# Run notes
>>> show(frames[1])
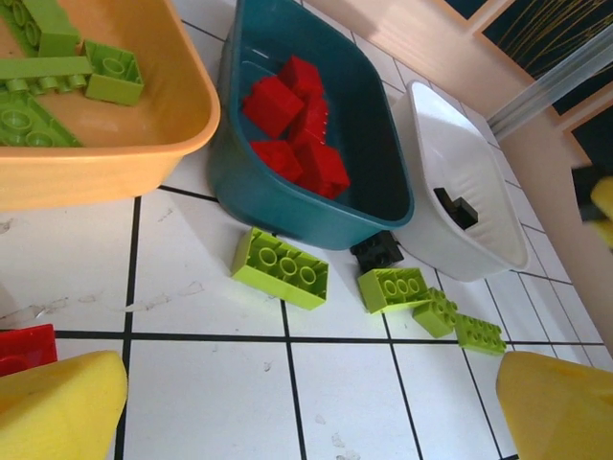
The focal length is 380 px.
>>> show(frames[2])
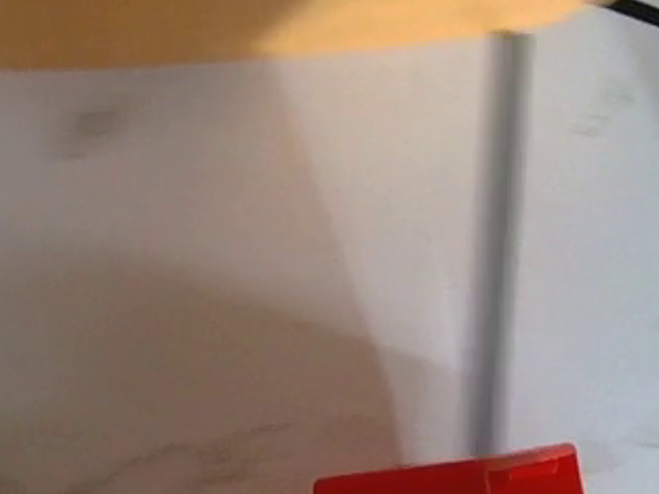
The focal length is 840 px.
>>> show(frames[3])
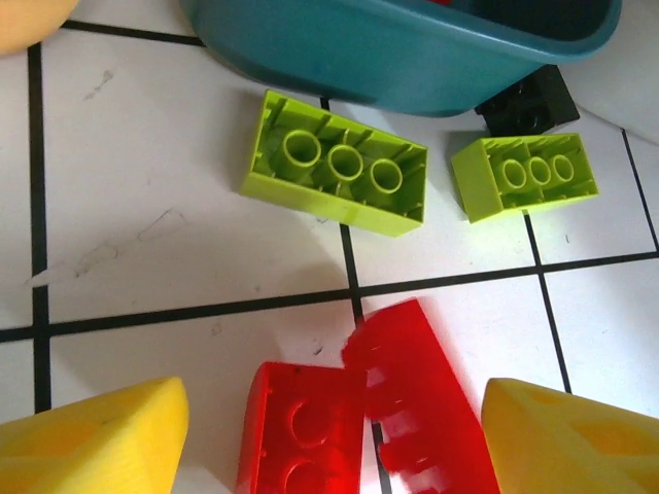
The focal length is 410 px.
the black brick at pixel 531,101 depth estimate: 17.5 centimeters
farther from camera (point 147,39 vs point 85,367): Point 147,39
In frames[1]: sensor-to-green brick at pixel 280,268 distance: 24.9 centimeters
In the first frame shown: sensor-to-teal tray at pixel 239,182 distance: 23.9 centimeters
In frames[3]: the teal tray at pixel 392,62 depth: 13.1 centimeters
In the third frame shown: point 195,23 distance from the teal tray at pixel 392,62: 6.9 centimeters
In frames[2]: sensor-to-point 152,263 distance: 10.7 centimeters
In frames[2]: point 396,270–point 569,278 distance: 2.9 centimeters
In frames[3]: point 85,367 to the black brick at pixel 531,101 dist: 19.4 centimeters
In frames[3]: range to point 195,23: 13.9 centimeters
